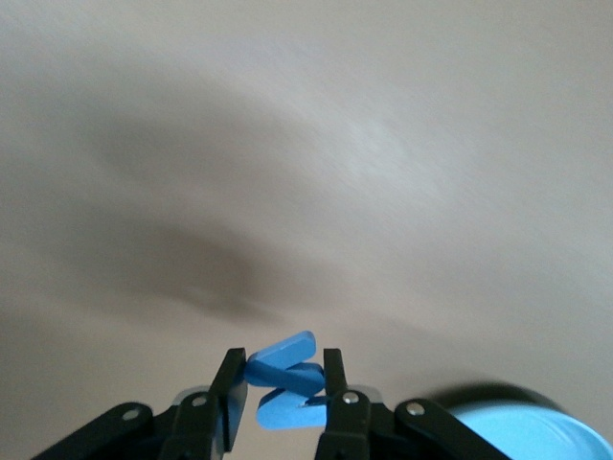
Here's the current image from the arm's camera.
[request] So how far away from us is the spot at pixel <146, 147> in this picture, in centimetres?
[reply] about 20.7 cm
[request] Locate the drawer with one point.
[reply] I don't see any drawer in this image.
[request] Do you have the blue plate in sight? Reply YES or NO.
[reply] YES
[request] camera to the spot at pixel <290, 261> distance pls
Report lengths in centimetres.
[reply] about 23.0 cm
